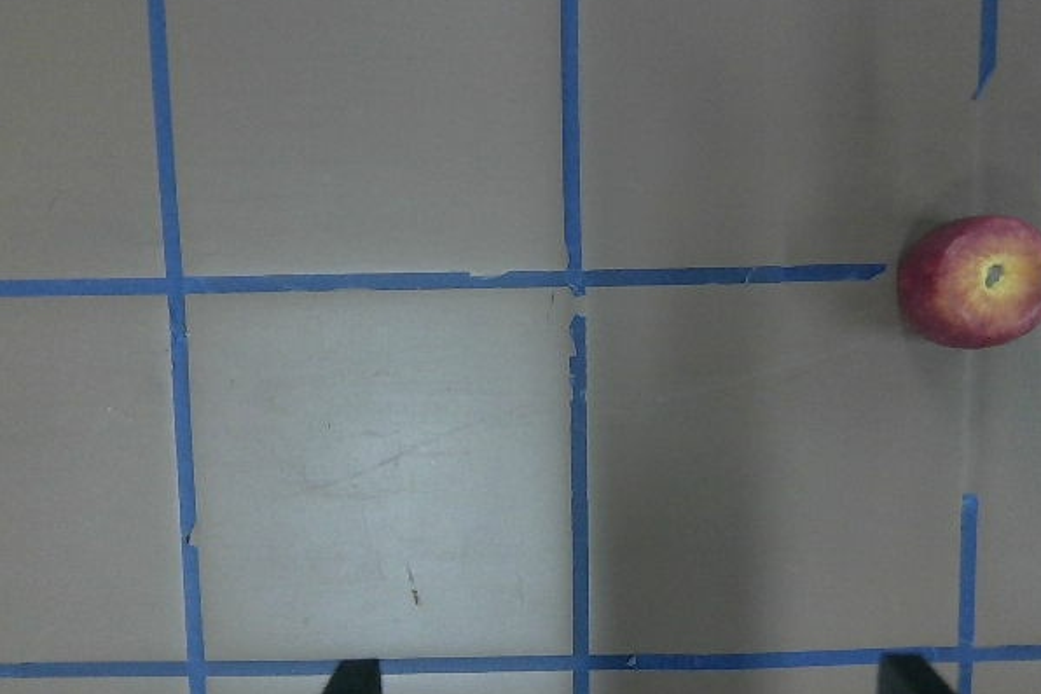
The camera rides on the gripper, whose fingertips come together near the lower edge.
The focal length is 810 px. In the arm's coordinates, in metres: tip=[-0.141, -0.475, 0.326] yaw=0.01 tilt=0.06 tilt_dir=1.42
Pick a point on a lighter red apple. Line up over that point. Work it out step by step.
Lighter red apple: at (978, 278)
Where the gripper would land: (582, 446)
Offset right in the picture ~ 0.207 m
Offset up in the picture ~ 0.093 m
Picture right, in the arm's axes = (cos(yaw), sin(yaw)) = (cos(0.01), sin(0.01)) = (1.000, 0.010)
Picture up, in the arm's axes = (-sin(yaw), cos(yaw)) = (-0.010, 1.000)
Move = offset right * picture right + offset up * picture up = 0.207 * (1.000, 0.010) + 0.093 * (-0.010, 1.000) = (0.206, 0.095) m
Target = tip + move = (-0.141, -0.475) + (0.206, 0.095) = (0.065, -0.380) m
Length of the move = sqrt(0.206**2 + 0.095**2) = 0.227 m
Lined up to begin with (within 0.02 m)? 0.227 >= 0.02, so no
